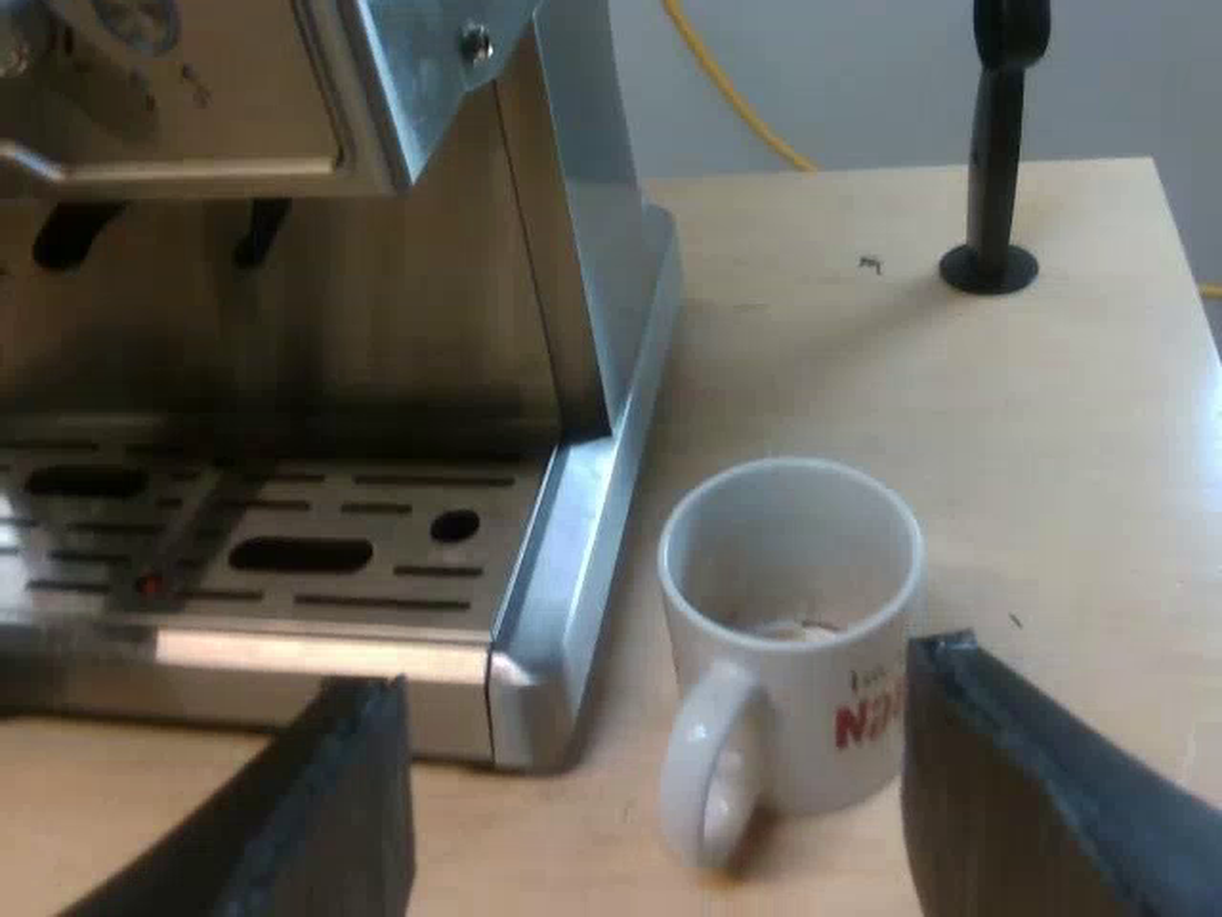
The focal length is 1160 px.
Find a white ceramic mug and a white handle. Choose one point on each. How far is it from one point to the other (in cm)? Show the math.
White ceramic mug: pixel (791, 558), depth ≈ 41.8 cm
White handle: pixel (715, 753), depth ≈ 33.3 cm
Gap across the image ≈ 6.0 cm
Depth gap = 41.8 - 33.3 = 8.5 cm
Distance = sqrt(gap across the image^2 + depth gap^2) = sqrt(6.0^2 + 8.5^2) = 10.4 cm
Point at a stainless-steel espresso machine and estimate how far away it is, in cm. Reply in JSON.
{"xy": [340, 268], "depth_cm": 43.6}
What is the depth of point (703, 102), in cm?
120.5
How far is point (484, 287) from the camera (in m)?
0.432
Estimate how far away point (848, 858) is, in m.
0.388
